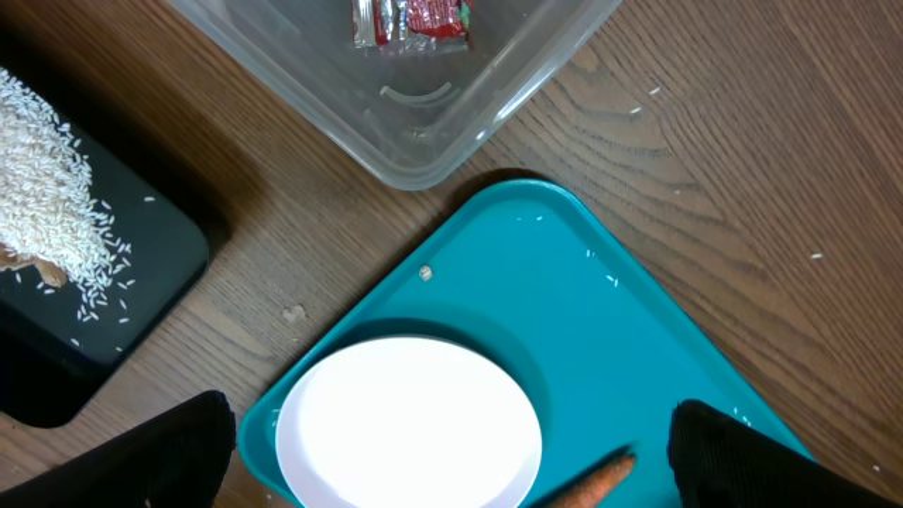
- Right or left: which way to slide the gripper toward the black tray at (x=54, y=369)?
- Should be left.
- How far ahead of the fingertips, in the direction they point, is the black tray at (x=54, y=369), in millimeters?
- About 173 mm.
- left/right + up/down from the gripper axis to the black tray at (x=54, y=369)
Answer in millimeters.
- It's 272 mm left and 134 mm down in the gripper's frame.
